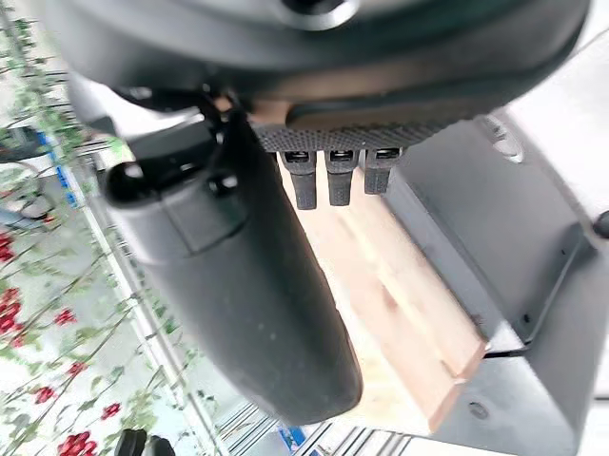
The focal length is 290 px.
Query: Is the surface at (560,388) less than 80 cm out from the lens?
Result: Yes.
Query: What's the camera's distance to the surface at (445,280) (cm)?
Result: 35.0
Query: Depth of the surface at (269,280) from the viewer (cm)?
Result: 6.6
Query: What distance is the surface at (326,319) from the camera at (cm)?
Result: 8.3
